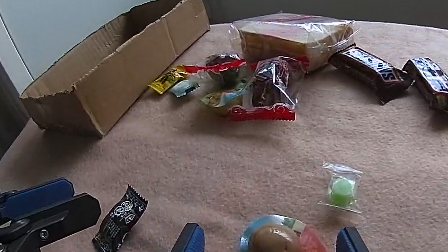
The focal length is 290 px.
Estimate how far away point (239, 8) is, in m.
0.818
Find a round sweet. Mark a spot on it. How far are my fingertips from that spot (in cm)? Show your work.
Where the fingertips would meet: pixel (269, 237), depth ≈ 12.9 cm
Round sweet: pixel (274, 249), depth ≈ 13.7 cm
Ahead = object depth − fingertip depth = 13.7 − 12.9 = 0.8 cm
Right of the fingertips ≈ 0.2 cm
Down from the fingertips ≈ 0.9 cm
Total distance = √(ahead² + right² + down²) = √(0.8² + 0.2² + 0.9²) = 1.2 cm
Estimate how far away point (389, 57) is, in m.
0.272
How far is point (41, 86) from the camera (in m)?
0.298
